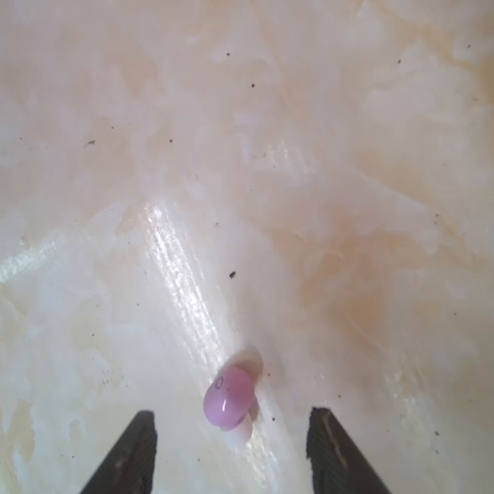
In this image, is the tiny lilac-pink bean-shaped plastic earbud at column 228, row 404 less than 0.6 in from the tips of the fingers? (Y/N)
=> N
